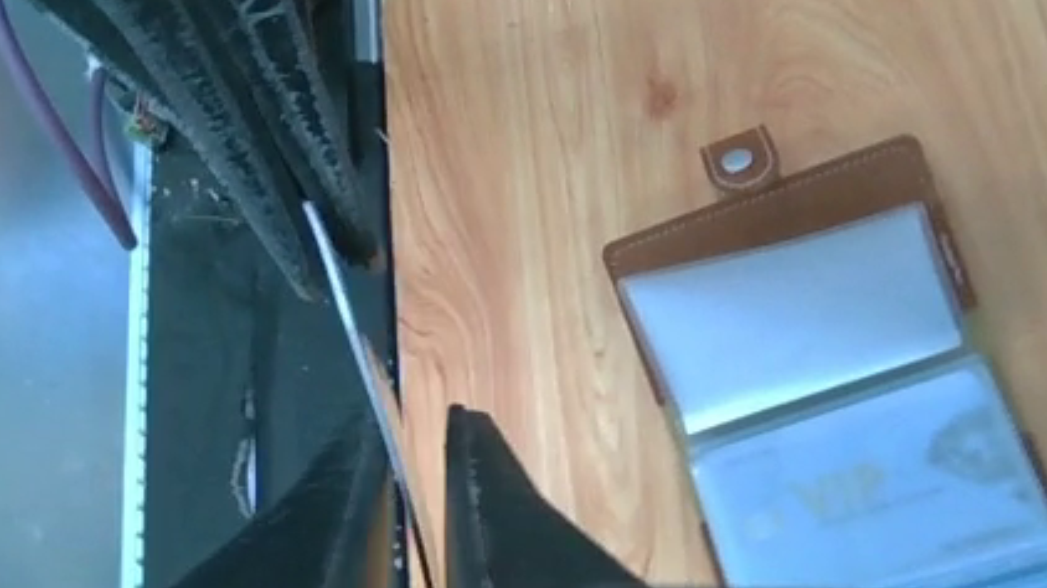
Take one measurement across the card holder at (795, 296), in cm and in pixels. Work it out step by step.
Physical size ≈ 9.4 cm
Edges: (680, 444), (966, 337)
Apparent size = sqrt((966 - 680)^2 + (444 - 337)^2) = 305 px
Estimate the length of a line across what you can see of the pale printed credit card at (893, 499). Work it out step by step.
Physical size ≈ 9.5 cm
Edges: (720, 558), (1028, 455)
Apparent size = sqrt((1028 - 720)^2 + (558 - 455)^2) = 325 px
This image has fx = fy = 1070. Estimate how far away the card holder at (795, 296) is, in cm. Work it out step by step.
Distance from the camera = focal length * physical size / apparent size = 1070 * 9.4 / 305 = 33.0 cm
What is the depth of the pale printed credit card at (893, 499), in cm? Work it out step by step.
Distance from the camera = focal length * physical size / apparent size = 1070 * 9.5 / 325 = 31.3 cm
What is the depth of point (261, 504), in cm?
42.4
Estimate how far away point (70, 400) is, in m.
0.485
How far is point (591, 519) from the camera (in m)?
0.374
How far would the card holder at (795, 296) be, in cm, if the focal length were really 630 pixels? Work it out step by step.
Distance from the camera = focal length * physical size / apparent size = 630 * 9.4 / 305 = 19.4 cm
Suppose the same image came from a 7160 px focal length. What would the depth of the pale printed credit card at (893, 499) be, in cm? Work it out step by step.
Distance from the camera = focal length * physical size / apparent size = 7160 * 9.5 / 325 = 209.3 cm
